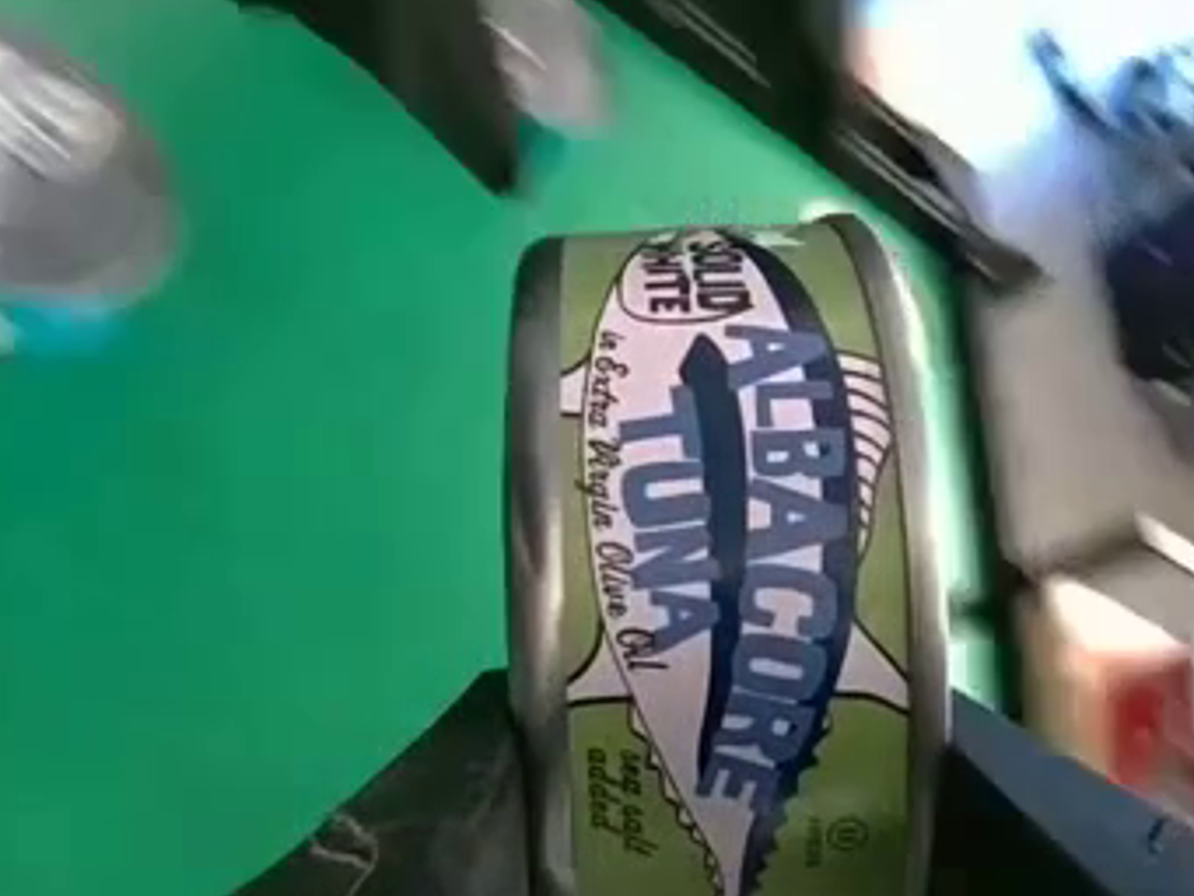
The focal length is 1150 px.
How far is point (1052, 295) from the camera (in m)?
2.992
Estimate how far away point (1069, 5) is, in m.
3.777
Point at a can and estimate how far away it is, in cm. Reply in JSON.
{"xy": [726, 635], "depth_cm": 8.8}
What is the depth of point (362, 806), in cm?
7.7
